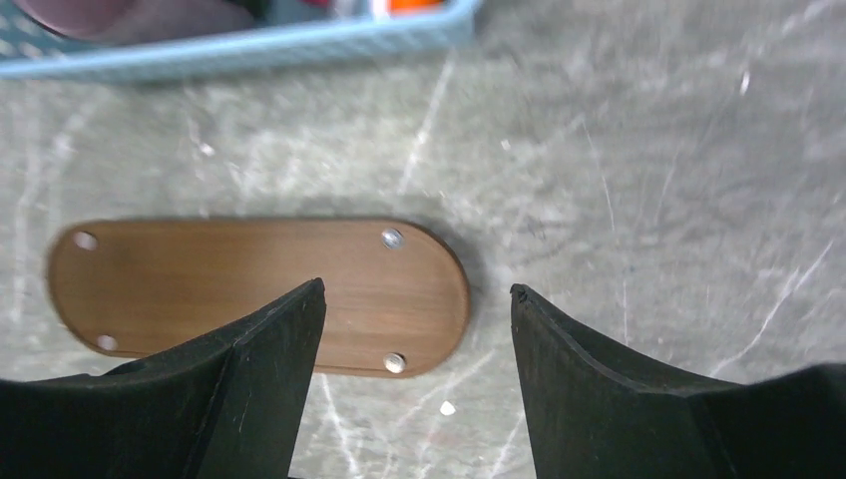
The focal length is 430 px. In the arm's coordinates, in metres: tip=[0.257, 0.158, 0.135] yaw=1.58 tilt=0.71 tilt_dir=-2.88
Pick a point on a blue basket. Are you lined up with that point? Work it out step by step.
Blue basket: at (303, 37)
Spot straight below the gripper: (467, 230)
Gap right in the image ≈ -0.058 m
Gap up in the image ≈ 0.097 m
Image right, in the arm's axes = (cos(yaw), sin(yaw)) = (cos(1.58), sin(1.58)) = (-0.009, 1.000)
Image up, in the arm's axes = (-sin(yaw), cos(yaw)) = (-1.000, -0.009)
Move = gap right × image right + gap up × image up = -0.058 × (-0.009, 1.000) + 0.097 × (-1.000, -0.009) = (-0.096, -0.059) m
Target = tip + move = (0.257, 0.158) + (-0.096, -0.059) = (0.161, 0.099) m
Distance to move = √((-0.096)² + (-0.059)²) = 0.113 m
Lined up (within 0.02 m)? 0.113 ≥ 0.02, so no
